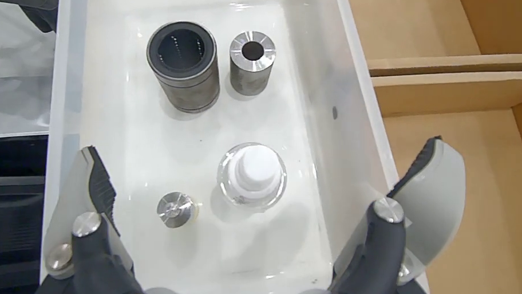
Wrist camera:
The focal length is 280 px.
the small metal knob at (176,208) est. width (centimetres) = 2.4
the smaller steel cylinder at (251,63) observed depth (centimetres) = 22.0
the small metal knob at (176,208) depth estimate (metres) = 0.191
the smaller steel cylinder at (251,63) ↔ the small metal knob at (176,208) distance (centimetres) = 12.4
